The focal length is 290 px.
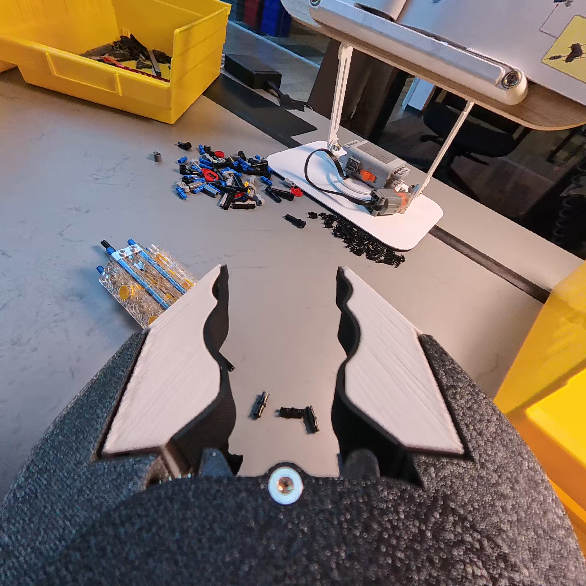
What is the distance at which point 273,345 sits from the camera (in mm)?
216

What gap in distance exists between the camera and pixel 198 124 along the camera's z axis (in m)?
0.416

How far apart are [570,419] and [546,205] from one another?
1686mm

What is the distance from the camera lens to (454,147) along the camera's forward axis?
1733 mm

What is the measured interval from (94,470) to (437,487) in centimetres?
6.7

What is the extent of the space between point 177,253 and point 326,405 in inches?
6.87

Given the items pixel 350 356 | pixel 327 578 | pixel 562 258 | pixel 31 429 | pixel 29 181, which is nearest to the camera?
pixel 327 578

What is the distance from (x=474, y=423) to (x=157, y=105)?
1.488 feet

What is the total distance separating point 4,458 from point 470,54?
1.330 feet

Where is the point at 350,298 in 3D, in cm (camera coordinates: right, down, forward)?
(2.2, 0.2, 11.2)

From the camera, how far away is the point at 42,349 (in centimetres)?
17.2

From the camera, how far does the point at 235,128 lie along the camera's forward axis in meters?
0.438

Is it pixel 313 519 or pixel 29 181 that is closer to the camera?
pixel 313 519

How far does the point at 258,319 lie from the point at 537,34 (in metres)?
0.296

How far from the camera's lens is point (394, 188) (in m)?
0.388

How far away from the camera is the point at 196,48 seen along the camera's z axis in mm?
395

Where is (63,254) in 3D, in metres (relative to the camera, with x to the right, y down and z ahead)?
(-0.177, -0.029, 0.219)

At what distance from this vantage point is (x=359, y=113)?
240.2 centimetres

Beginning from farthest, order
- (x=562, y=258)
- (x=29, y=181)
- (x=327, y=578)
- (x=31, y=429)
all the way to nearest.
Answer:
(x=562, y=258)
(x=29, y=181)
(x=31, y=429)
(x=327, y=578)

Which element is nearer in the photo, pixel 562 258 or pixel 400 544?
pixel 400 544

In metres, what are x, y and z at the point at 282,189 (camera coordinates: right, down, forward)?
(-0.014, -0.127, 0.361)

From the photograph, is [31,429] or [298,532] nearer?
[298,532]

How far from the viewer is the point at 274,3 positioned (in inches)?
156.98
